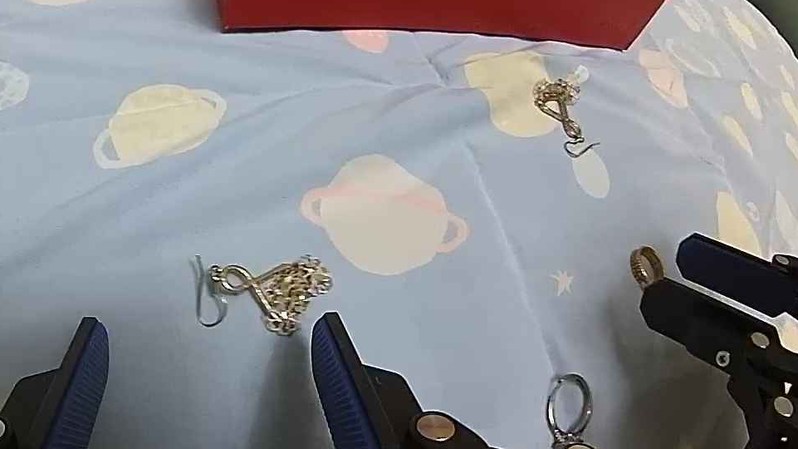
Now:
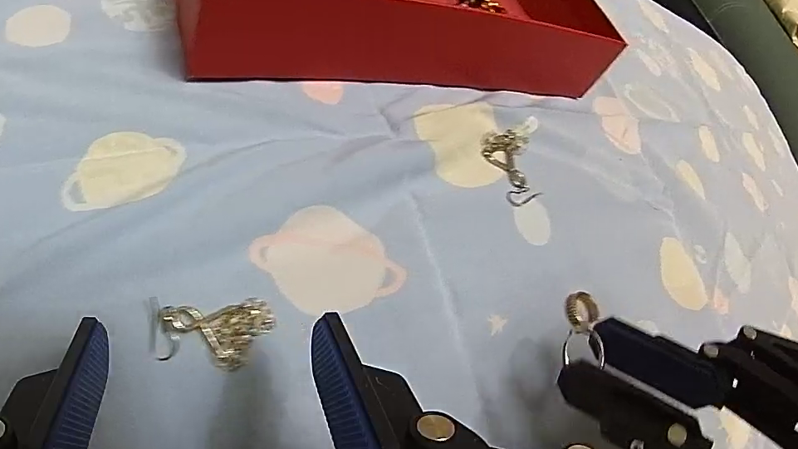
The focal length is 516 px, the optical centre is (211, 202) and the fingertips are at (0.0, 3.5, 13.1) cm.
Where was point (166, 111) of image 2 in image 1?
[201, 62]
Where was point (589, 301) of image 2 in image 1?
[653, 256]
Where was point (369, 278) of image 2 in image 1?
[430, 232]
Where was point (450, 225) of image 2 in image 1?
[509, 177]
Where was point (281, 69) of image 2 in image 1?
[322, 17]
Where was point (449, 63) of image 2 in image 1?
[494, 11]
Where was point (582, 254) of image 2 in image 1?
[642, 207]
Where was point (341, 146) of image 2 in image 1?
[390, 94]
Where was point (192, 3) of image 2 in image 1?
out of view
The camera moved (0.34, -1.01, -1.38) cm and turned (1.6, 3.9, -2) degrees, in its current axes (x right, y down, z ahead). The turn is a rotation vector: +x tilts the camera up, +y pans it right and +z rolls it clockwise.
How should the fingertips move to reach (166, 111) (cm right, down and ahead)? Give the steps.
Same point in image 1: (201, 62)
Lens distortion: small
Without the rotation = (201, 62) rotated by (-1.6, -3.9, 2) degrees = (171, 76)
Shift in y = 76 - 111 = -35 px
Pixels from centre = 76 - 202 = -126 px
Depth = (focal length * move down - pixels from centre * move ahead) / shift = (516 * (-1.01) - (-126) * (-1.38)) / (-35) = (-521.16 - 173.88) / (-35) = -695.04 / (-35) = 19.9 cm
Right of the camera = (x - centre x) * depth / focal length = (166 - 211) * 19.9 / 516 = -1.7 cm
Down from the camera = (y - centre y) * depth / focal length = (111 - 202) * 19.9 / 516 = -3.5 cm
Offset = (right, down, depth) - fingertips = (-1.7, -3.5, 19.9) - (0.0, 3.5, 13.1) = (-1.7, -7.0, 6.8) cm
Between the fingers? no
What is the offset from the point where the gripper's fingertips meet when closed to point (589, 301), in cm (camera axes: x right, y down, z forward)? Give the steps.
Same point in image 1: (653, 256)
Lens distortion: too large to triangulate
Depth ~ 17.7 cm
Right of the camera ~ 16.5 cm
Down from the camera ~ 4.3 cm
Offset = (right, down, depth) - fingertips = (16.5, 4.3, 17.7) - (0.0, 3.5, 13.1) = (16.5, 0.8, 4.6) cm
Between the fingers? no
